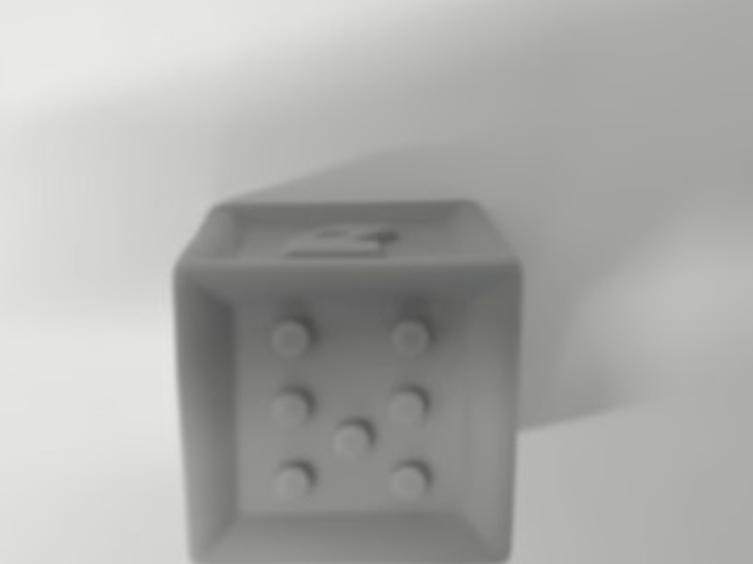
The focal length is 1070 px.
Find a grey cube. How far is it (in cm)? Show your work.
Position in the image: (348, 333)
Edge pixels: (181, 382), (516, 382)
Size in the image = 516 - 181 = 335 px
True size: about 5.4 cm
Distance = focal length * true size / size in the image = 1070 * 5.4 / 335 = 17.2 cm
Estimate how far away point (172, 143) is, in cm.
21.4
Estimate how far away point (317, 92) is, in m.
0.211
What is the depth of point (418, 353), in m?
0.173
